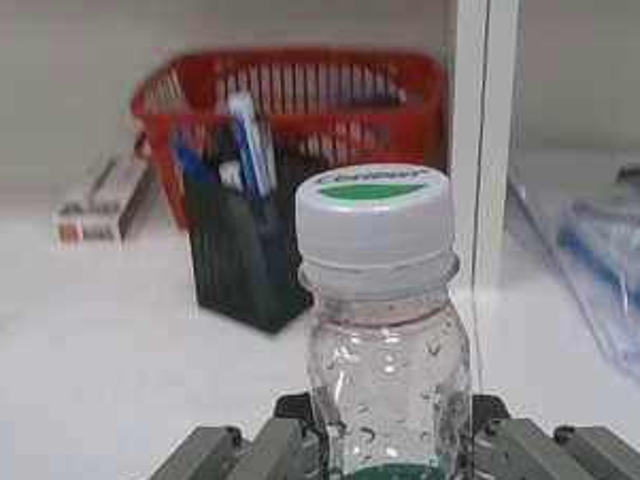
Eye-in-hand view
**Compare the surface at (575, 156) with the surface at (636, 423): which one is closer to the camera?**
The surface at (636, 423).

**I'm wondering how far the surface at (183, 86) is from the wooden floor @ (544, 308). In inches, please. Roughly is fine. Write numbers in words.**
Wooden floor not visible.

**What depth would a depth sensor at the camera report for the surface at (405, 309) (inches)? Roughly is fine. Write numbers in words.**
Seven inches.

